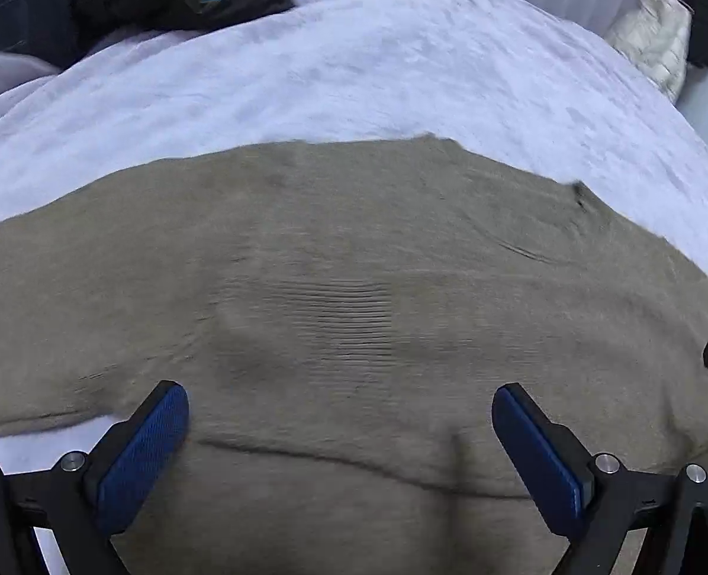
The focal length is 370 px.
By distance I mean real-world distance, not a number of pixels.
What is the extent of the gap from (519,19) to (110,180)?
0.90m

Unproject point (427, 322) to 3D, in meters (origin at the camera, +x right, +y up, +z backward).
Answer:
(0.035, -0.017, -0.170)

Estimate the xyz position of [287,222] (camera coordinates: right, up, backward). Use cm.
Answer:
(-3.3, 3.3, -17.9)

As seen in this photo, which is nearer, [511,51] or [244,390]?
[244,390]

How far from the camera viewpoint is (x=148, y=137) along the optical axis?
0.711 feet

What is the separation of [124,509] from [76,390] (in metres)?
0.08

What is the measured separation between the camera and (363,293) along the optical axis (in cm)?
16.9

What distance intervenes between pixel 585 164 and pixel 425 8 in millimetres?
432

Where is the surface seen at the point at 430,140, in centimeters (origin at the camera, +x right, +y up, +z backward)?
(5.5, 10.4, -24.2)

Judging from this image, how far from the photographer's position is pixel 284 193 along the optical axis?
19.1cm

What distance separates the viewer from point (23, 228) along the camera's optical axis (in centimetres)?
14.5

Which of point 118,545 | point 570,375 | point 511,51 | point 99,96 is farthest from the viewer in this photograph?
point 511,51

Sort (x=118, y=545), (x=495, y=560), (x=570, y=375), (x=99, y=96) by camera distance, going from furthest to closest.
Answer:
(x=99, y=96), (x=570, y=375), (x=495, y=560), (x=118, y=545)

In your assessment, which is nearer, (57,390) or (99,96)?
(57,390)

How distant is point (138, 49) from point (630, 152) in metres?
0.60

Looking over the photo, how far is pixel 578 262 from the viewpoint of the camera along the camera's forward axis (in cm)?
21.2

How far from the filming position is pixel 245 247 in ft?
0.55

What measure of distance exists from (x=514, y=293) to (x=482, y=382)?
0.193ft

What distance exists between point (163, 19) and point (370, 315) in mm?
443

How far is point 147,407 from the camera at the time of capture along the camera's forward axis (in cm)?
8.6

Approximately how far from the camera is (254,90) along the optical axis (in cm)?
26.7

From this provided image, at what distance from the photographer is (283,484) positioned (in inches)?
4.76
